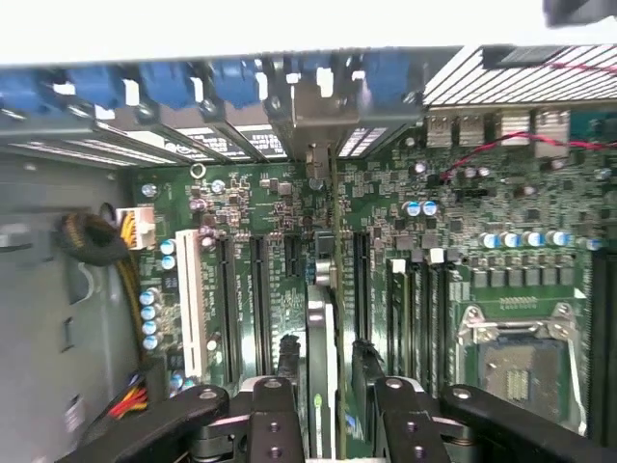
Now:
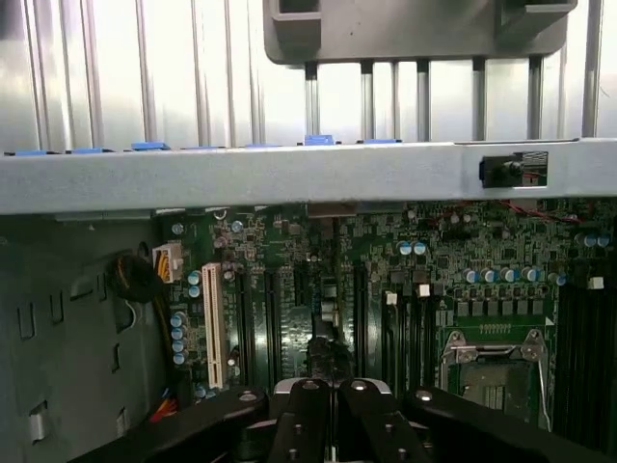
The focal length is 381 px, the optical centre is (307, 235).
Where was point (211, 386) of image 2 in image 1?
[188, 374]
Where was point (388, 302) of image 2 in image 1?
[395, 270]
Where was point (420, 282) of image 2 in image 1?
[431, 247]
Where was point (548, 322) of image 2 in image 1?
[578, 295]
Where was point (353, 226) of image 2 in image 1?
[352, 184]
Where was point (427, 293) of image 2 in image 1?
[440, 259]
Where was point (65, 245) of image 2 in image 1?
out of view
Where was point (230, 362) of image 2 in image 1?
[211, 346]
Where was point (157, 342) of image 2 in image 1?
[126, 323]
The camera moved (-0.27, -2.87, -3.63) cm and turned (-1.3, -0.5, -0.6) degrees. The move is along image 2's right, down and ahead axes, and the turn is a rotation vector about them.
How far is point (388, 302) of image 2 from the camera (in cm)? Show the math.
Match in image 1: (395, 270)
Lens distortion: small
With the camera's turn undone = (395, 270) rotated by (1.3, 0.5, 0.6) degrees = (398, 262)
Disparity in y = 262 - 302 = -40 px
Pixels from centre = 262 - 235 = 27 px
Depth = (focal length * move down - pixels from centre * move ahead) / disparity = (381 * (-2.87) - 27 * (-3.63)) / (-40) = (-1093.47 - (-98.01)) / (-40) = -995.46 / (-40) = 24.9 cm
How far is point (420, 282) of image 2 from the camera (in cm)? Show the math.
Match in image 1: (431, 247)
Lens distortion: small
With the camera's turn undone = (431, 247) rotated by (1.3, 0.5, 0.6) degrees = (435, 240)
Disparity in y = 240 - 282 = -42 px
Pixels from centre = 240 - 235 = 5 px
Depth = (focal length * move down - pixels from centre * move ahead) / disparity = (381 * (-2.87) - 5 * (-3.63)) / (-42) = (-1093.47 - (-18.15)) / (-42) = -1075.32 / (-42) = 25.6 cm
